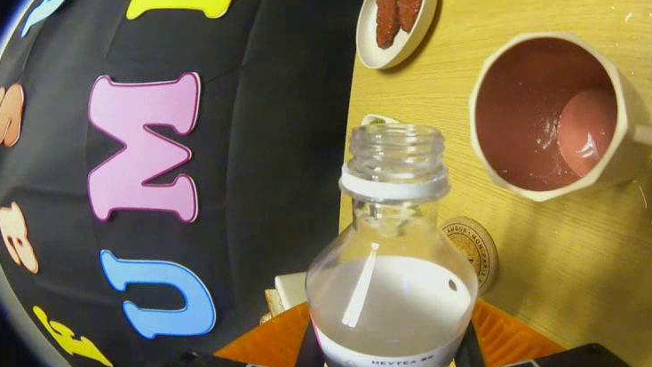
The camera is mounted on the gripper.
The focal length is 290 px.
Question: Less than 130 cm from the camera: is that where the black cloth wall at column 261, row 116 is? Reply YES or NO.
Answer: YES

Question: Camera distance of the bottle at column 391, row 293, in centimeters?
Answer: 8.4 cm

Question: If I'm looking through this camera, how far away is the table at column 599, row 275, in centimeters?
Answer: 12.9 cm

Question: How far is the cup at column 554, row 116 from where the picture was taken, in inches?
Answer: 5.9 in

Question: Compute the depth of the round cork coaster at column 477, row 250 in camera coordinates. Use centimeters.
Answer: 24.3 cm

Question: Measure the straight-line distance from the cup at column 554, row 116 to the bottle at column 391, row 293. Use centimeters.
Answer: 17.9 cm

